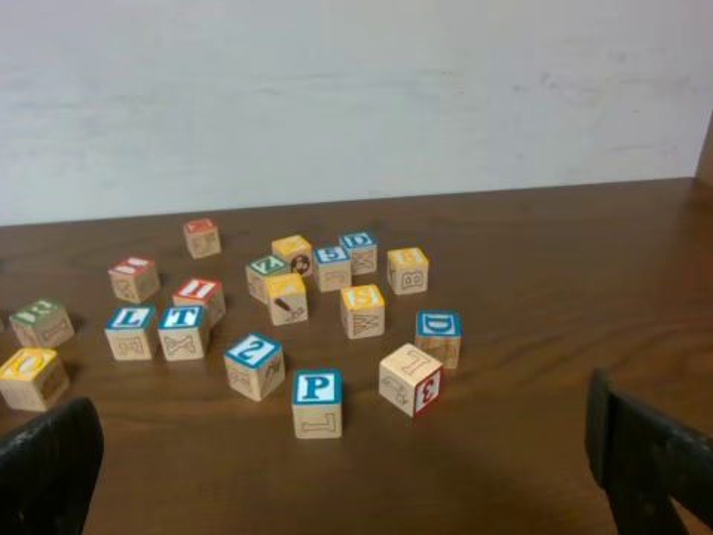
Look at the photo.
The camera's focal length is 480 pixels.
If detections are sorted by top-left-origin y in ascending order, which comes first, the pale wooden cube located at (33, 381) or the yellow-faced cube located at (363, 299)?
=> the yellow-faced cube
Rotate the picture 90 degrees clockwise. Does the yellow-faced cube located at (363, 299) end up below or above the pale wooden cube located at (33, 381)?
=> below
To set a cup down right next to the pale wooden cube located at (33, 381), which side of the image should it go on, right or left?
=> left
